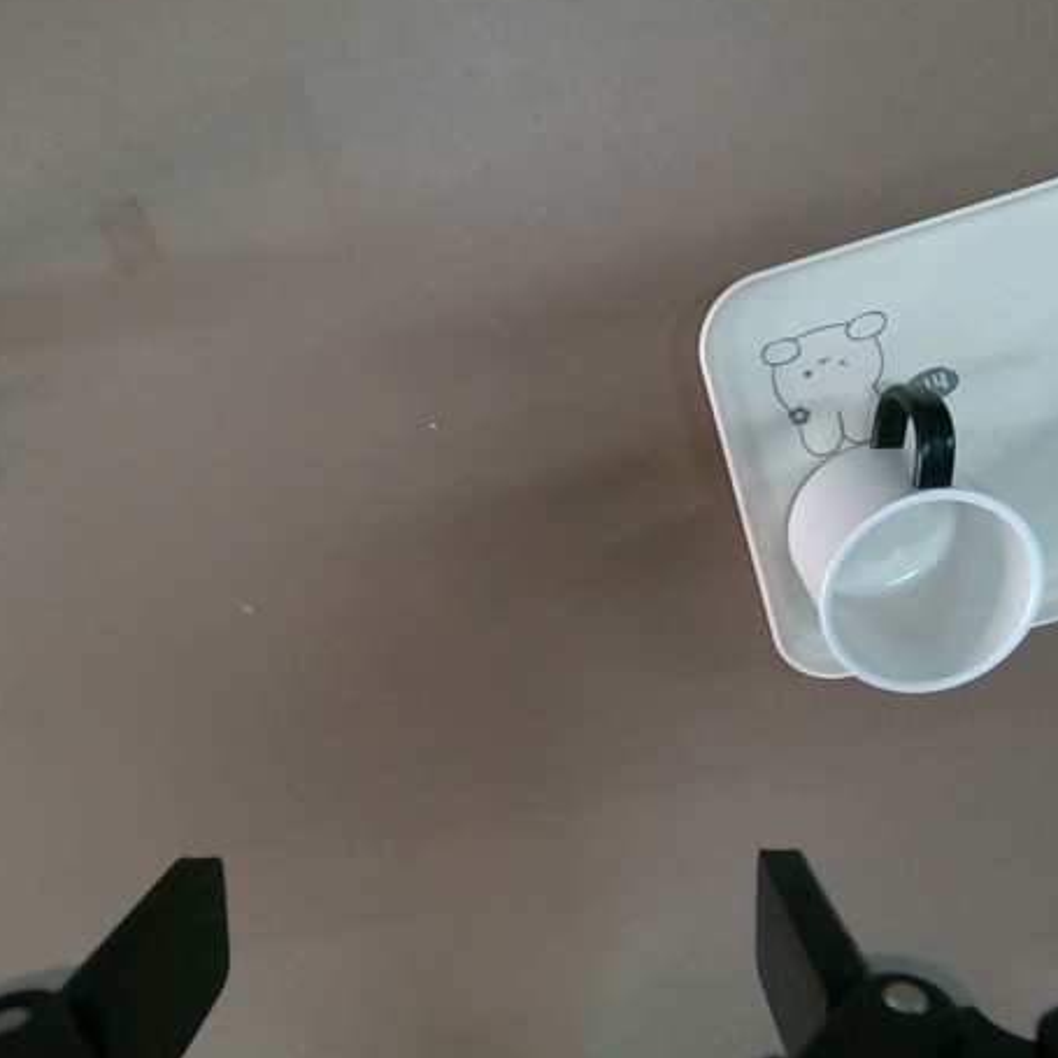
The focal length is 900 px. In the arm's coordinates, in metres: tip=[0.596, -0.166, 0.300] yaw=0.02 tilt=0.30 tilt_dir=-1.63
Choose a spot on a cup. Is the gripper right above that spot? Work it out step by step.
Cup: at (921, 570)
Where the gripper would land: (546, 428)
Error right in the picture: about 0.193 m
Error up in the picture: about -0.078 m
Picture right, in the arm's axes = (cos(yaw), sin(yaw)) = (cos(0.02), sin(0.02)) = (1.000, 0.020)
Picture up, in the arm's axes = (-sin(yaw), cos(yaw)) = (-0.020, 1.000)
Move = error right * picture right + error up * picture up = 0.193 * (1.000, 0.020) + (-0.078) * (-0.020, 1.000) = (0.195, -0.074) m
Goal = tip + move = (0.596, -0.166) + (0.195, -0.074) = (0.791, -0.240) m
Length of the move = sqrt(0.195^2 + (-0.074)^2) = 0.209 m
Lined up (within 0.02 m)? 0.209 >= 0.02, so no
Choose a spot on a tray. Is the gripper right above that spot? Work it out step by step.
Tray: at (1049, 303)
Where the gripper would land: (546, 428)
Error right in the picture: about 0.233 m
Error up in the picture: about 0.057 m
Picture right, in the arm's axes = (cos(yaw), sin(yaw)) = (cos(0.02), sin(0.02)) = (1.000, 0.020)
Picture up, in the arm's axes = (-sin(yaw), cos(yaw)) = (-0.020, 1.000)
Move = error right * picture right + error up * picture up = 0.233 * (1.000, 0.020) + 0.057 * (-0.020, 1.000) = (0.232, 0.062) m
Goal = tip + move = (0.596, -0.166) + (0.232, 0.062) = (0.828, -0.104) m
Length of the move = sqrt(0.232^2 + 0.062^2) = 0.240 m
Lined up (within 0.02 m)? 0.240 >= 0.02, so no
